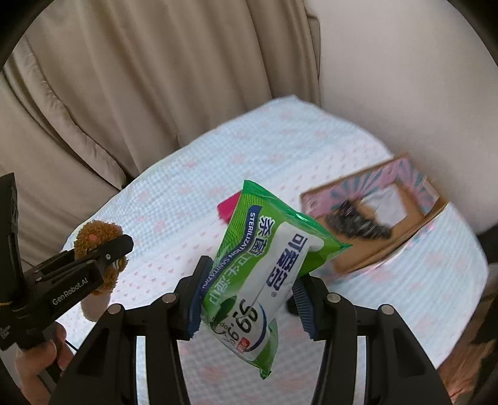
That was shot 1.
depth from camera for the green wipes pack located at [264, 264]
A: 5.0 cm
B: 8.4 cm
B: 8.4 cm
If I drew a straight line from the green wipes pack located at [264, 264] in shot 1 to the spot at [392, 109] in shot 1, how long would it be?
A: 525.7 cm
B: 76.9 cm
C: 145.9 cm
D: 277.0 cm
B: 76.9 cm
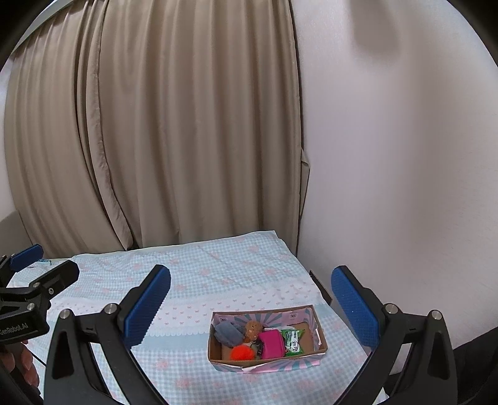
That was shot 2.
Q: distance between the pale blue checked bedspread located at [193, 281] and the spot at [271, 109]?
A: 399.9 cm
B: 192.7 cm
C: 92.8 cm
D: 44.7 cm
C: 92.8 cm
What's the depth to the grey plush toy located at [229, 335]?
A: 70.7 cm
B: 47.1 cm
B: 47.1 cm
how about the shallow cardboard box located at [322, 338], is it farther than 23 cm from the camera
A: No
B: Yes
B: Yes
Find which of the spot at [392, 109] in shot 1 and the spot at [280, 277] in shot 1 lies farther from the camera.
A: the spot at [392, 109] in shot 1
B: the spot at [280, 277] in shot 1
A: the spot at [392, 109] in shot 1
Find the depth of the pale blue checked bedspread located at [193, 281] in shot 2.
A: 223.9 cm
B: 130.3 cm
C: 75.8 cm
C: 75.8 cm
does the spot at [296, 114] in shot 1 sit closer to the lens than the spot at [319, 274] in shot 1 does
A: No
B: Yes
A: No
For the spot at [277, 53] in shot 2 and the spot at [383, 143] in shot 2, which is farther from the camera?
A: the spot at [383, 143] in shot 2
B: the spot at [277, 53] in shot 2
B: the spot at [277, 53] in shot 2
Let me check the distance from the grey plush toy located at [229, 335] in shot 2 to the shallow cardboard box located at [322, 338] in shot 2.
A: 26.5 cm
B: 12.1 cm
A: 26.5 cm
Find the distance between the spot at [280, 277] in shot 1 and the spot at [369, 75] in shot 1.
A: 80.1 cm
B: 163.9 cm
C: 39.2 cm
A: 80.1 cm
